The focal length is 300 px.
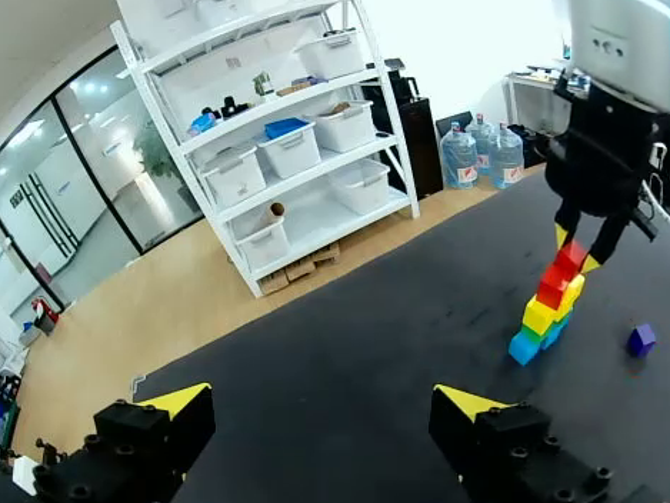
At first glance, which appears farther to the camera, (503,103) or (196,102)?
(503,103)

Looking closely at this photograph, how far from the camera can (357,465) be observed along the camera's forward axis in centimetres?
26.6

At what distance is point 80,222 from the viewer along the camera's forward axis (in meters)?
2.23

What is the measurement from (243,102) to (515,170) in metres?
1.72

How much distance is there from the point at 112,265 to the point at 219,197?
2189 mm

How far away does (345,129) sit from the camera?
4.788 ft

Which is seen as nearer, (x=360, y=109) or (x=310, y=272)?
(x=360, y=109)

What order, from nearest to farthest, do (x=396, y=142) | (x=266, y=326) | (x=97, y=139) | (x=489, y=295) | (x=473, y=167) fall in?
(x=489, y=295) → (x=266, y=326) → (x=396, y=142) → (x=473, y=167) → (x=97, y=139)

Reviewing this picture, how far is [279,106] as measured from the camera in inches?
51.25

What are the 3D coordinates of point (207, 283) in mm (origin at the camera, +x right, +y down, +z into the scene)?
(-863, 208, 1909)

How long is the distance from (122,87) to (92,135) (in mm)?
525

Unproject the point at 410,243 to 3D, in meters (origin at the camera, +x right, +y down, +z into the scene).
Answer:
(0.140, -0.016, 0.547)

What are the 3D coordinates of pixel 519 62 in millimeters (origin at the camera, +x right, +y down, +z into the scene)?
(1684, -1766, 1955)

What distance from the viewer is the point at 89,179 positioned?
2113mm

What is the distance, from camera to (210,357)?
448mm

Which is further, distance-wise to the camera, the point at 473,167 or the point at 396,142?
the point at 473,167

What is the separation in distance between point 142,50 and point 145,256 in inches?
83.34

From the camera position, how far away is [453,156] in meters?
1.82

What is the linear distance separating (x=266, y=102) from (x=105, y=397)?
1.92 m

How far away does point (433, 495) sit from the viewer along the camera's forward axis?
0.22 m

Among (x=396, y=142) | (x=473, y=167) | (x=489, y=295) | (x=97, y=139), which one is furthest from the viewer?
(x=97, y=139)

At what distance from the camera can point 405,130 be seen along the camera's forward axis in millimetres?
1703

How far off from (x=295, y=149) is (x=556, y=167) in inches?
51.40
